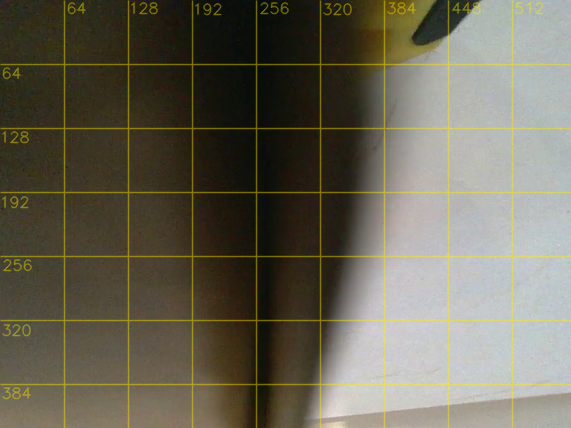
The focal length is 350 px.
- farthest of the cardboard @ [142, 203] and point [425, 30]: The cardboard @ [142, 203]
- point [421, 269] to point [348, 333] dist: 0.088 meters
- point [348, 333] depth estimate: 0.283 meters
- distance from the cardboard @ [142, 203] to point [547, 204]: 0.236 meters
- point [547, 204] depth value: 0.191 meters
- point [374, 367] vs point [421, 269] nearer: Point [421, 269]
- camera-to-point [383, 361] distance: 0.303 meters
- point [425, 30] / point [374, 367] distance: 0.305 meters
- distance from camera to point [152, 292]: 0.262 meters
